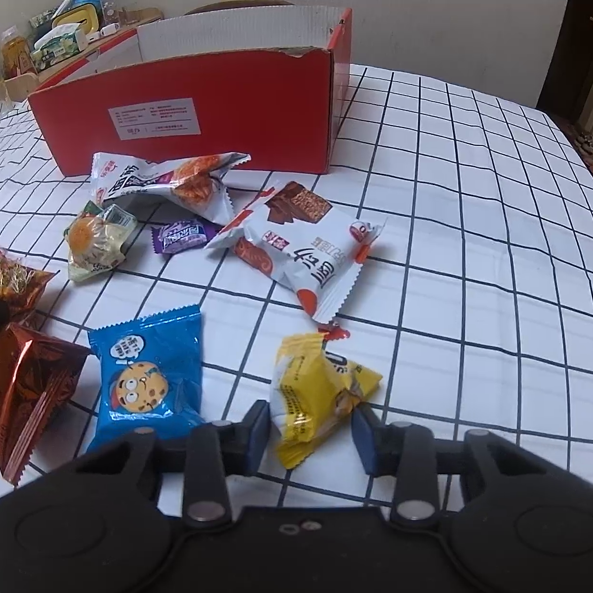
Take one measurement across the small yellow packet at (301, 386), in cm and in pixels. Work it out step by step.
Actual size ≈ 3.7 cm
Endpoints: (275, 359), (338, 425)
Size in pixels = √((338 − 275)² + (425 − 359)²) = 91 px
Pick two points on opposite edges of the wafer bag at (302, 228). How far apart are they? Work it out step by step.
Actual size ≈ 5.8 cm
Endpoints: (272, 279), (322, 197)
Size in pixels = √((322 − 272)² + (279 − 197)²) = 96 px
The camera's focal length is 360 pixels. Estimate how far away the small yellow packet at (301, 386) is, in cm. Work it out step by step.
Distance from the camera = focal length × actual size ÷ size in pixels = 360 × 3.7 ÷ 91 = 14.6 cm
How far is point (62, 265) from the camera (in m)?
0.223
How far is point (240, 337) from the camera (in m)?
0.193
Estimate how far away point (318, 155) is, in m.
0.248
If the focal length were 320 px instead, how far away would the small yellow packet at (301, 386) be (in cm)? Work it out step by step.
Distance from the camera = focal length × actual size ÷ size in pixels = 320 × 3.7 ÷ 91 = 13.0 cm
